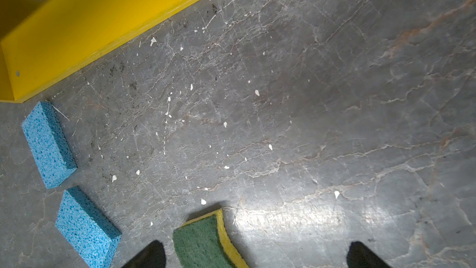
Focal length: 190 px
Suppose the lens faces south horizontally: is the blue sponge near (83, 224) more to the west or east of the image centre?
=> east
Pulling the blue sponge toward the side edge of the photo it's closest to: left or right?
=> left
Which sideways error, left or right from the camera's view, does the gripper have when the scourer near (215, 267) is the reference?
=> right
